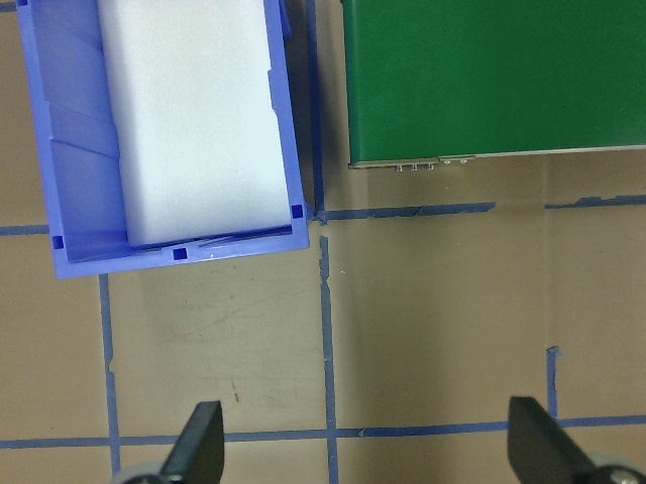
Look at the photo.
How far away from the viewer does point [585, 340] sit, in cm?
Somewhere near 50.0 cm.
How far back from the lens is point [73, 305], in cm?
51.6 cm or so.
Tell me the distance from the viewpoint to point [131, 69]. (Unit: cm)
46.4 cm.
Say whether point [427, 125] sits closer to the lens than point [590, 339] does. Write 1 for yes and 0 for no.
1
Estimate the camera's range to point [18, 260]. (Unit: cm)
It's roughly 51.4 cm from the lens.
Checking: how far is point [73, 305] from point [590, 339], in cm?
I get 56.5 cm.
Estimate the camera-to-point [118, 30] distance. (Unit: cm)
Roughly 46.3 cm.
